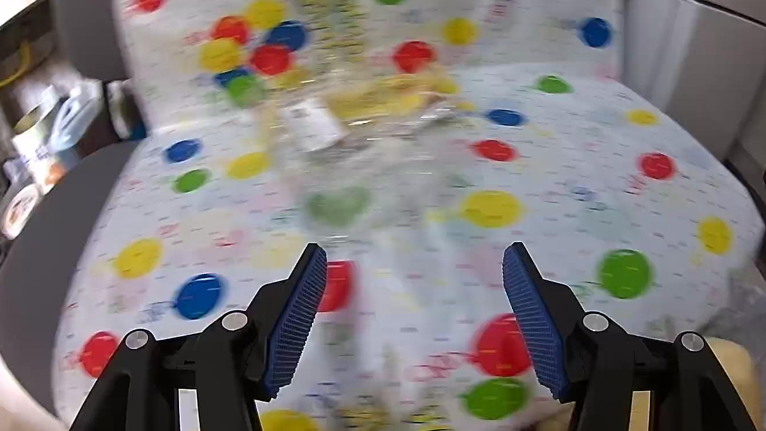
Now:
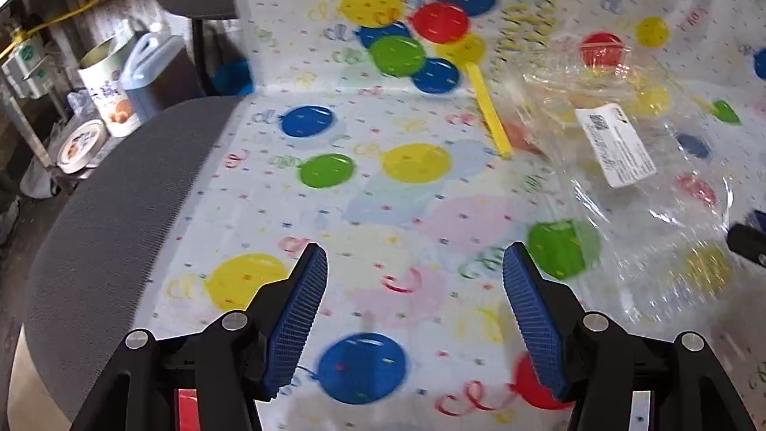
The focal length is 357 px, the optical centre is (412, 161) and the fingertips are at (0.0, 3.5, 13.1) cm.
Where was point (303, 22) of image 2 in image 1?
[177, 76]
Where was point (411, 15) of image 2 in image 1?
[248, 59]
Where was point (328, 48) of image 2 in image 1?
[197, 93]
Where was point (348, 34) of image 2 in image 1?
[208, 80]
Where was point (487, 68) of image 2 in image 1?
[313, 89]
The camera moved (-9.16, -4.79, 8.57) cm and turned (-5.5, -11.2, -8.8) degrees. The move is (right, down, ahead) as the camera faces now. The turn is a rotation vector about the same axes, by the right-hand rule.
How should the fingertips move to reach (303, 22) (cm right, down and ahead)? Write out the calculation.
Match in image 1: (177, 76)
Lens distortion: too large to triangulate
Depth by eye ≈ 31.0 cm
Right of the camera ≈ -10.4 cm
Down from the camera ≈ -13.2 cm
Offset = (right, down, depth) − fingertips = (-10.4, -13.2, 31.0) − (0.0, 3.5, 13.1) = (-10.4, -16.7, 17.9) cm
If I closed now, would that point be between the fingertips? no
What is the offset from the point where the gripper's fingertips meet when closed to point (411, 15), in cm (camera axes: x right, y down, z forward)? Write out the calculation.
Match in image 1: (248, 59)
Lens distortion: too large to triangulate
Depth by eye ≈ 29.8 cm
Right of the camera ≈ -0.2 cm
Down from the camera ≈ -12.9 cm
Offset = (right, down, depth) − fingertips = (-0.2, -12.9, 29.8) − (0.0, 3.5, 13.1) = (-0.2, -16.4, 16.7) cm
If I closed now, would that point be between the fingertips? no
